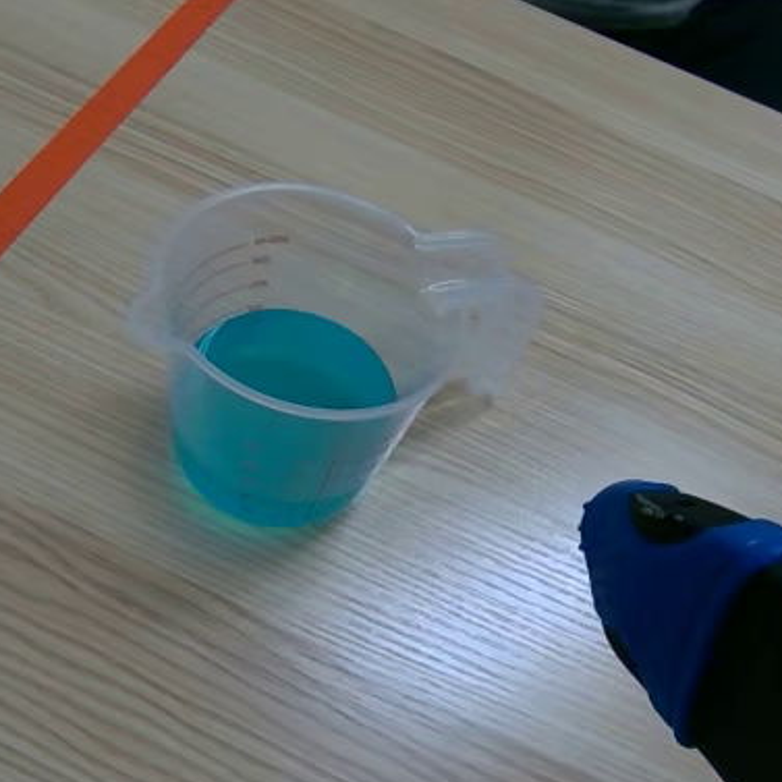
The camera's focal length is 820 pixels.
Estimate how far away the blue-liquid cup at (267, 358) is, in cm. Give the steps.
Real size ≈ 10.6 cm
Endpoints: (173, 430), (431, 235)
Size in pixels = √((431 - 173)² + (430 - 235)²) = 323 px
Distance from the camera = focal length × real size / size in pixels = 820 × 10.6 / 323 = 26.9 cm
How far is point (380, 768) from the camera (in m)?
0.269
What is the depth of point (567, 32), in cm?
45.6
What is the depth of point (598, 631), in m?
0.302
